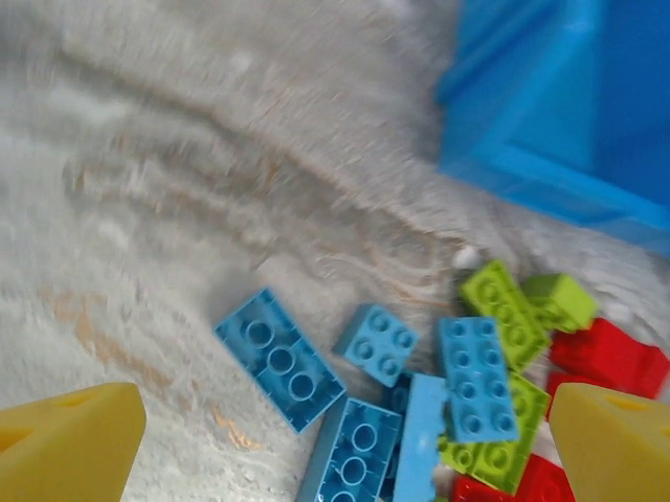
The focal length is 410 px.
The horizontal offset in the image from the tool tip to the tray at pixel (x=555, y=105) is 0.15m right.
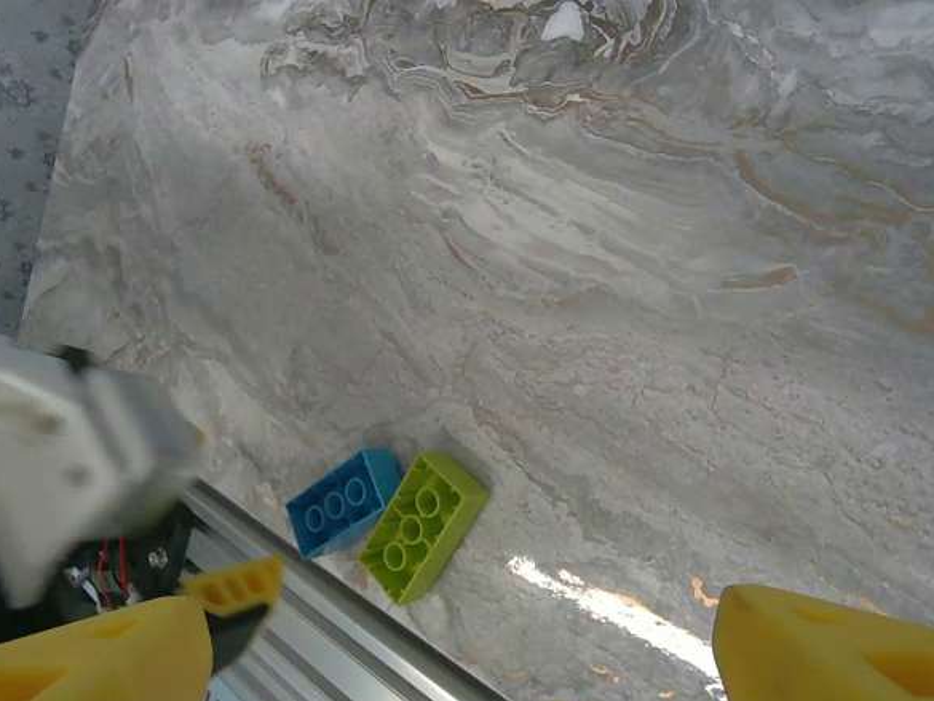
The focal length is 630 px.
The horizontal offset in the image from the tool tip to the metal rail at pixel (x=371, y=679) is 0.04m left.
